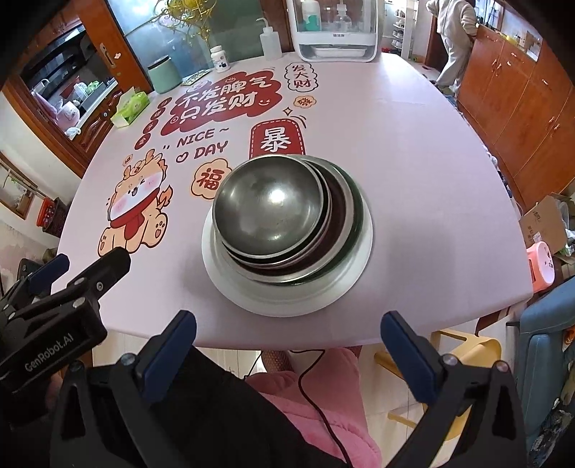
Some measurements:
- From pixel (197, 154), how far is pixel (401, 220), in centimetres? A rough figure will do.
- 38 centimetres
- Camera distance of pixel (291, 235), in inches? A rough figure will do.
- 8 inches
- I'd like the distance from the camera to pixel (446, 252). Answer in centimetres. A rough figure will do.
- 25 centimetres
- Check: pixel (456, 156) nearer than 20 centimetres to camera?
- nope
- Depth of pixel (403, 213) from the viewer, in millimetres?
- 283 millimetres
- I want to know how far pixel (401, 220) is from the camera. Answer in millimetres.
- 279 millimetres
